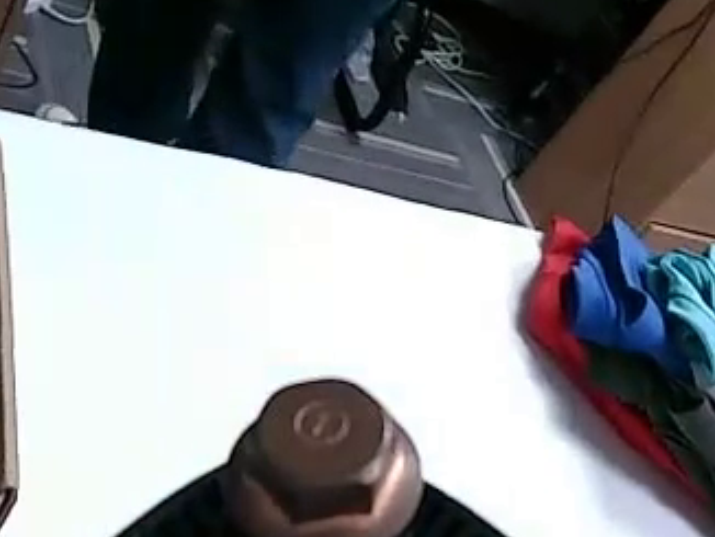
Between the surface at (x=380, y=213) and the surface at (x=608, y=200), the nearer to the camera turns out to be the surface at (x=380, y=213).
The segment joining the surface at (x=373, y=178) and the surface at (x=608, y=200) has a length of 0.5 m.
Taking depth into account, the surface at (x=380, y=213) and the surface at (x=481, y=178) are 1.6 m apart.
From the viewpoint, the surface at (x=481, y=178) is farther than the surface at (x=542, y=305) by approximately 1.6 m.
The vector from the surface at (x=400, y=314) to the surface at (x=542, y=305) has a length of 0.1 m.
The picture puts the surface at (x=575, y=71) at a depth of 2.4 m.
